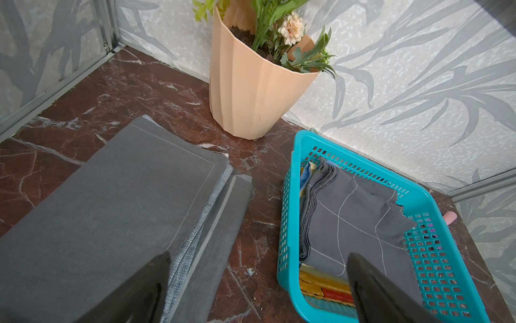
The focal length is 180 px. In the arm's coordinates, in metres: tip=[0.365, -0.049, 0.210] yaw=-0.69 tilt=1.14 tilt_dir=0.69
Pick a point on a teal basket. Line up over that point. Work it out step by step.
Teal basket: at (452, 299)
Going straight down, the gripper lands at: (201, 286)
Gap right in the picture: about 0.419 m
Gap up in the picture: about -0.015 m
Picture right, in the arm's axes = (cos(yaw), sin(yaw)) = (cos(-0.69), sin(-0.69)) = (0.771, -0.637)
Picture up, in the arm's axes = (-sin(yaw), cos(yaw)) = (0.637, 0.771)
Move = gap right * picture right + gap up * picture up = 0.419 * (0.771, -0.637) + (-0.015) * (0.637, 0.771) = (0.313, -0.278) m
Goal = tip + move = (0.365, -0.049) + (0.313, -0.278) = (0.678, -0.327) m
Distance to move = sqrt(0.313^2 + (-0.278)^2) = 0.419 m
Already lined up (within 0.02 m)? 0.419 >= 0.02, so no
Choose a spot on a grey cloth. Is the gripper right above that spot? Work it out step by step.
Grey cloth: at (122, 212)
Going straight down, the gripper lands at: (201, 286)
Gap right in the picture: about -0.116 m
Gap up in the picture: about 0.074 m
Picture right, in the arm's axes = (cos(yaw), sin(yaw)) = (cos(-0.69), sin(-0.69)) = (0.771, -0.637)
Picture up, in the arm's axes = (-sin(yaw), cos(yaw)) = (0.637, 0.771)
Move = gap right * picture right + gap up * picture up = -0.116 * (0.771, -0.637) + 0.074 * (0.637, 0.771) = (-0.042, 0.131) m
Goal = tip + move = (0.365, -0.049) + (-0.042, 0.131) = (0.323, 0.082) m
Distance to move = sqrt((-0.042)^2 + 0.131^2) = 0.138 m
Lined up (within 0.02 m)? 0.138 >= 0.02, so no
